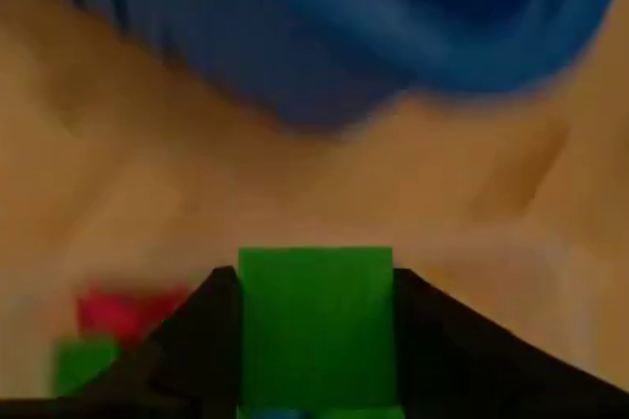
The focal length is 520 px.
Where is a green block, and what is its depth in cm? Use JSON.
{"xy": [319, 339], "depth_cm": 9.4}
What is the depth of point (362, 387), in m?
0.092
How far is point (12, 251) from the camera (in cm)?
32.5
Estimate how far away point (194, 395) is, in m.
0.061
